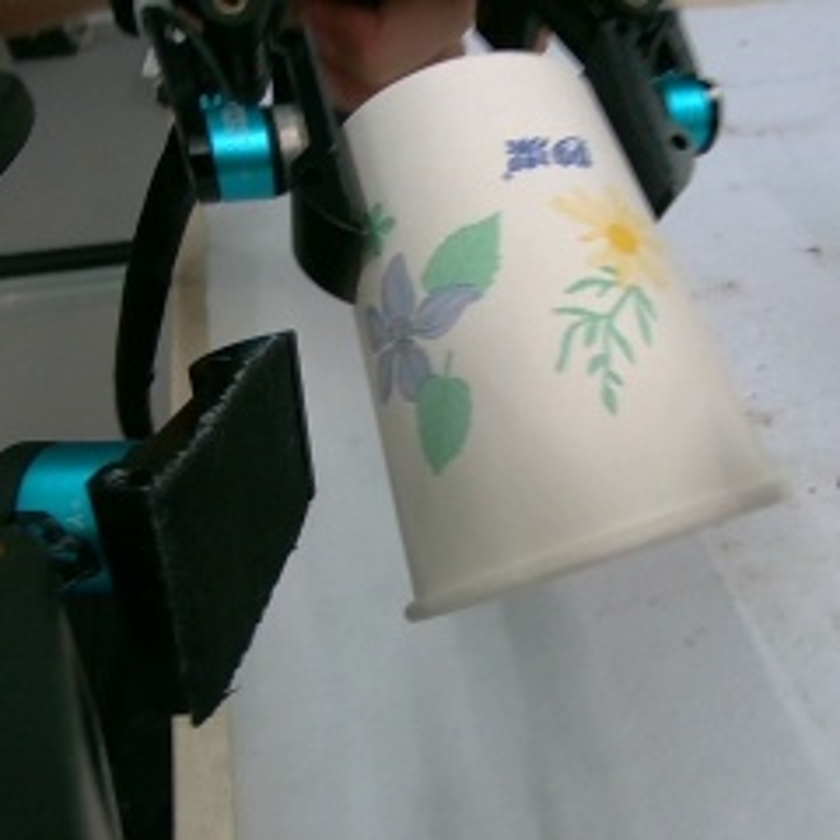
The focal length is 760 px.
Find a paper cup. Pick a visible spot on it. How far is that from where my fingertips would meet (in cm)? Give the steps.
Where the fingertips would meet: at (577, 463), depth ≈ 11.2 cm
Paper cup: at (572, 439), depth ≈ 9.9 cm
Ahead = object depth - fingertip depth = 9.9 - 11.2 = -1.3 cm
Right of the fingertips ≈ -0.2 cm
Down from the fingertips ≈ -0.4 cm
Straight-line distance = √(ahead² + right² + down²) = √((-1.3)² + (-0.2)² + (-0.4)²) = 1.4 cm
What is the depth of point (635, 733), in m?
0.188
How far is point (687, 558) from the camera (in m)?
0.224
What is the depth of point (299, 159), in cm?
12.2
